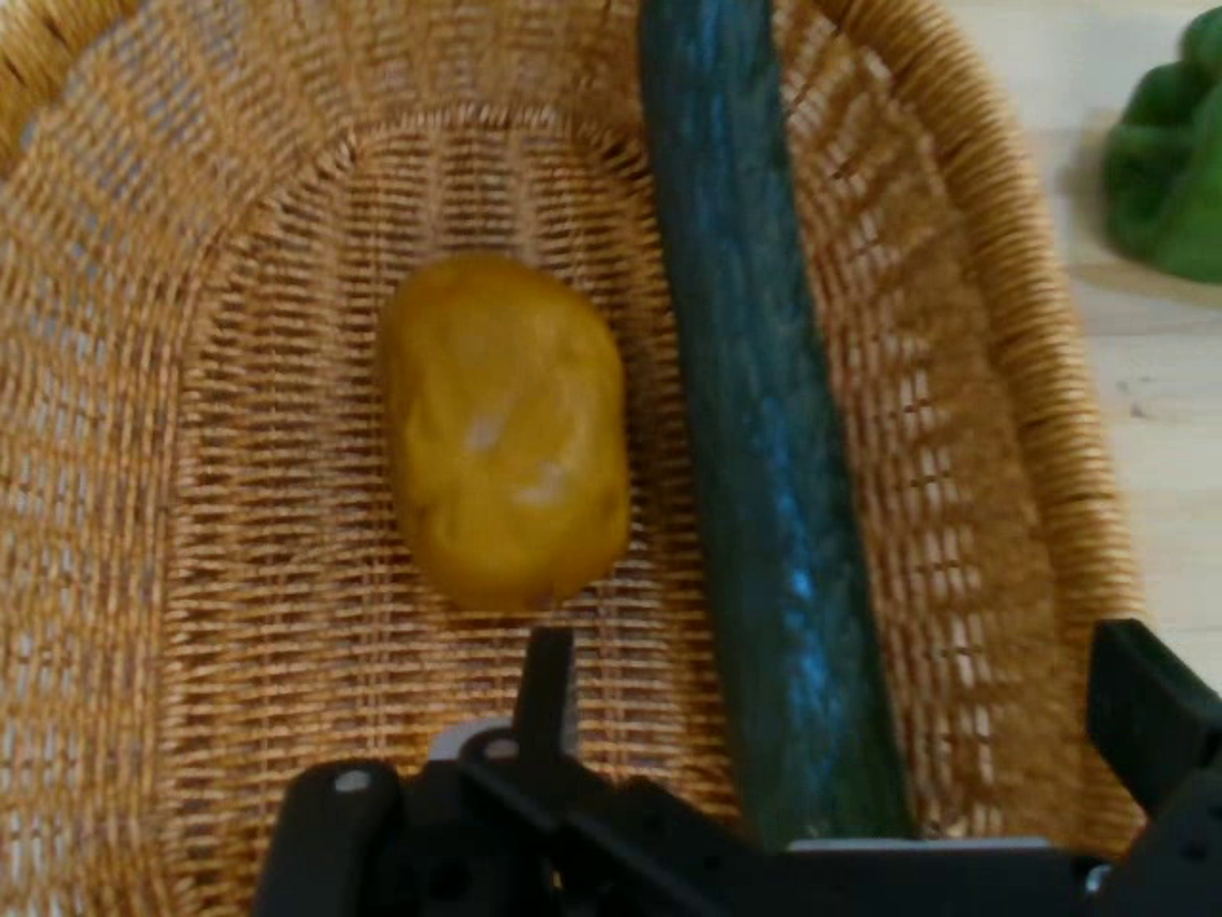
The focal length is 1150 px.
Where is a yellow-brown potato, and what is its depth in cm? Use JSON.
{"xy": [506, 430], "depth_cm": 26.7}
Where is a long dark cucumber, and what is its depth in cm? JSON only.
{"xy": [762, 438], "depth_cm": 27.0}
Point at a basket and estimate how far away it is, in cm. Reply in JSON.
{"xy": [189, 574], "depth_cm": 30.5}
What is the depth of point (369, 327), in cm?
33.8
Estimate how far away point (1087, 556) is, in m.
0.249
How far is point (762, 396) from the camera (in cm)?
27.1
